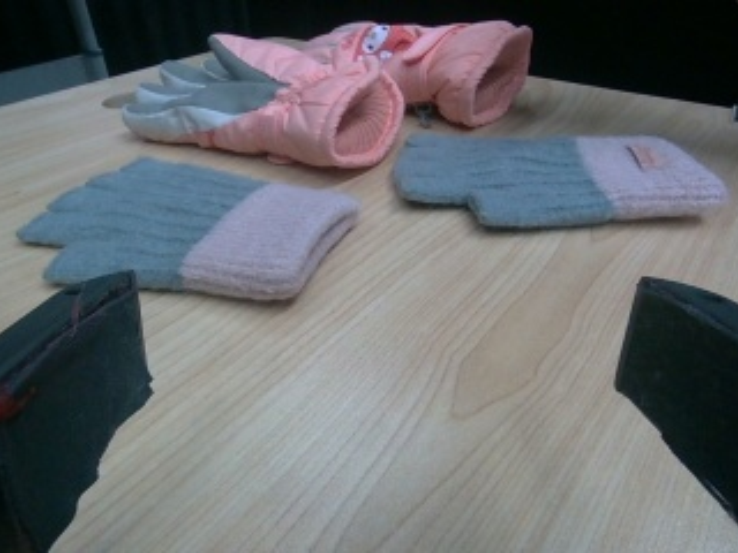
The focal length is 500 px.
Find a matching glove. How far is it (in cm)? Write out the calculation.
Location: (573, 180)
Edges: (395, 180), (720, 183)
Span in pixels = √((720 − 395)² + (183 − 180)²) = 325 px
True span ≈ 15.3 cm
Depth = focal length × true span / span in pixels = 500 × 15.3 / 325 = 23.5 cm
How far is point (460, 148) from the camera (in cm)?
29.7
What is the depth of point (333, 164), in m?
0.28
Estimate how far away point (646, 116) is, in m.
0.36
